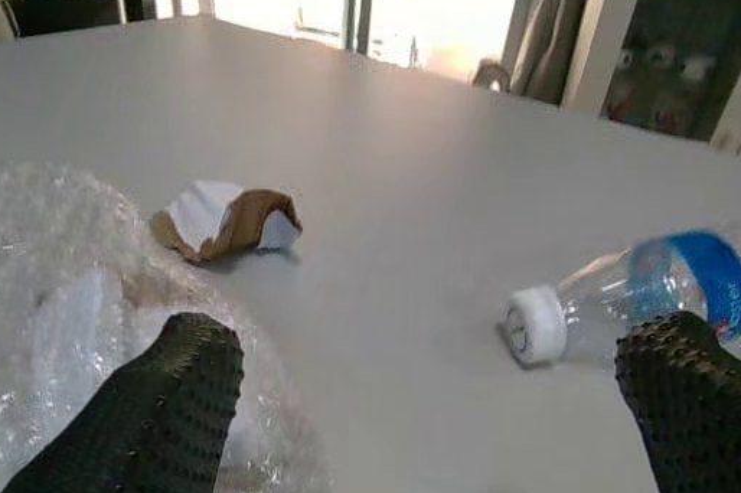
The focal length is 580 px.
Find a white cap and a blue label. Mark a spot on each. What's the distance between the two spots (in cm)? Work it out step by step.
White cap: at (534, 320), depth ≈ 23.4 cm
Blue label: at (717, 267), depth ≈ 22.3 cm
Difference across the image ≈ 7.1 cm
Depth difference = 23.4 - 22.3 = 1.1 cm
Distance = √(difference across the image² + depth difference²) = √(7.1² + 1.1²) = 7.2 cm
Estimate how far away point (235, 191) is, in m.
0.31
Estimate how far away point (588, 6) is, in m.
1.15
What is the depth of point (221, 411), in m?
0.09
